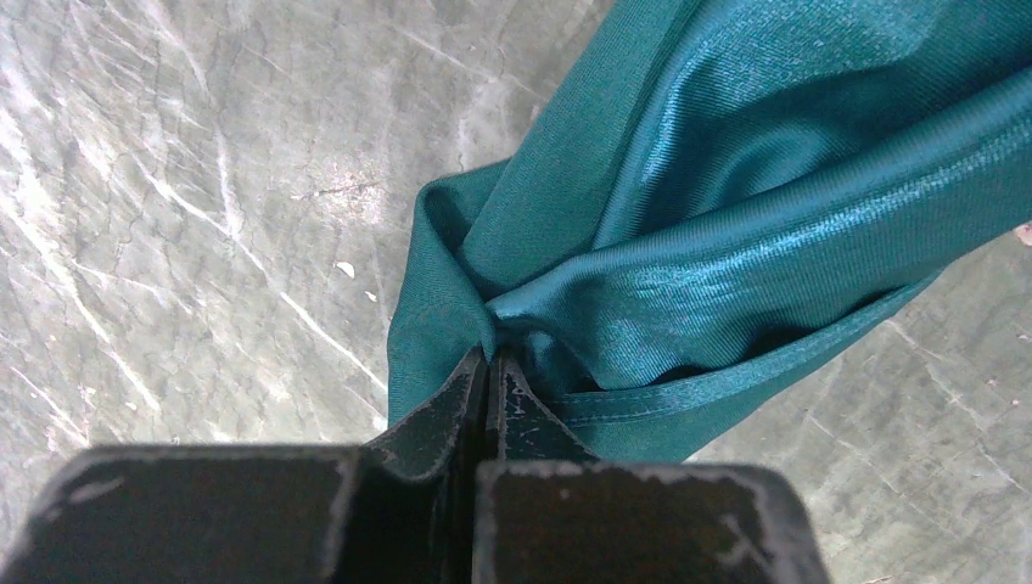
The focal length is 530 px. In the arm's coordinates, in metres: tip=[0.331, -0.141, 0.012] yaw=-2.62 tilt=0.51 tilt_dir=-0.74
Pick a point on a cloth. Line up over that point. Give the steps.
Cloth: pixel (772, 158)
Going straight down, the gripper lands at: (497, 346)
Error right in the image ≈ 0.063 m
Error up in the image ≈ 0.059 m
Image right, in the arm's axes = (cos(yaw), sin(yaw)) = (cos(-2.62), sin(-2.62)) = (-0.867, -0.498)
Image up, in the arm's axes = (-sin(yaw), cos(yaw)) = (0.498, -0.867)
Move = error right · image right + error up · image up = 0.063 · (-0.867, -0.498) + 0.059 · (0.498, -0.867) = (-0.025, -0.083) m
Goal = tip + move = (0.331, -0.141) + (-0.025, -0.083) = (0.306, -0.224) m
Distance to move = √((-0.025)² + (-0.083)²) = 0.087 m
Lined up before the move (within 0.02 m)? 0.087 ≥ 0.02, so no
